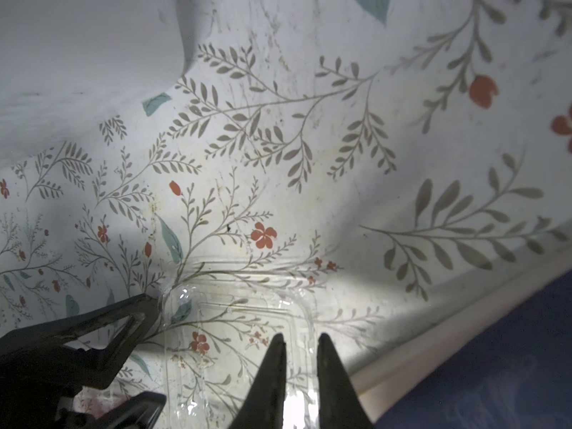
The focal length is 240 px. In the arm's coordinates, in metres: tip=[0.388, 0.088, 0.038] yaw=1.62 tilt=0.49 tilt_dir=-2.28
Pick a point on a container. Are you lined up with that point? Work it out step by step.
Container: pixel (222, 320)
Going straight down, the gripper lands at: (326, 309)
Gap right in the image ≈ -0.067 m
Gap up in the image ≈ -0.022 m
Image right, in the arm's axes = (cos(yaw), sin(yaw)) = (cos(1.62), sin(1.62)) = (-0.049, 0.999)
Image up, in the arm's axes = (-sin(yaw), cos(yaw)) = (-0.999, -0.049)
Move = gap right × image right + gap up × image up = -0.067 × (-0.049, 0.999) + (-0.022) × (-0.999, -0.049) = (0.025, -0.066) m
Goal = tip + move = (0.388, 0.088) + (0.025, -0.066) = (0.413, 0.022) m
Length of the move = √(0.025² + (-0.066)²) = 0.071 m
Lined up (within 0.02 m)? 0.071 ≥ 0.02, so no
